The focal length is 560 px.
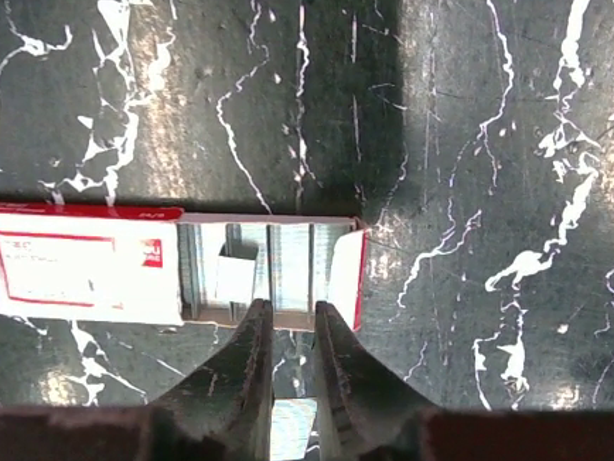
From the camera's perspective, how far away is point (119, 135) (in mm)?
175

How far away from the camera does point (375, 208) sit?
180mm

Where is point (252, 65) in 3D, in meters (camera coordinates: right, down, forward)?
(-0.016, -0.048, 0.164)

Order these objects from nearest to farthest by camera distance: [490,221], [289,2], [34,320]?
[289,2] < [490,221] < [34,320]

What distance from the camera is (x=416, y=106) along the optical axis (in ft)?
0.55

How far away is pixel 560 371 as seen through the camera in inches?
7.92

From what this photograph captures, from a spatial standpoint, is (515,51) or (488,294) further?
(488,294)

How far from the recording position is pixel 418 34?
15.8 cm

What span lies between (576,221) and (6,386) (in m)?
0.22

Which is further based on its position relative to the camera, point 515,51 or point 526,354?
point 526,354

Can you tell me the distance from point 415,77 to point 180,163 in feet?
0.25

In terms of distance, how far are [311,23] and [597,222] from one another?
0.359 ft

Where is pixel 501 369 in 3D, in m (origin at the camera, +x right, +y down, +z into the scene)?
(0.072, 0.051, 0.202)

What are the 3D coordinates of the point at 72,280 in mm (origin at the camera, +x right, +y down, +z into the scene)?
(-78, 17, 184)

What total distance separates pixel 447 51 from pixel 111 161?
0.358ft

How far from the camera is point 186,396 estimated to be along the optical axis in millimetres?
83

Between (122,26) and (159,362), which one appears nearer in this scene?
(122,26)

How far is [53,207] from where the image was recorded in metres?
0.18

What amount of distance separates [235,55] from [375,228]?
6.9 centimetres

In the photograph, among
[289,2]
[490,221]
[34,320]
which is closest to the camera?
[289,2]

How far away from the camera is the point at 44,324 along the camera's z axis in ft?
0.68

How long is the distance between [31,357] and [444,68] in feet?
0.60

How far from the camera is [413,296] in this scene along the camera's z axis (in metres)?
0.19
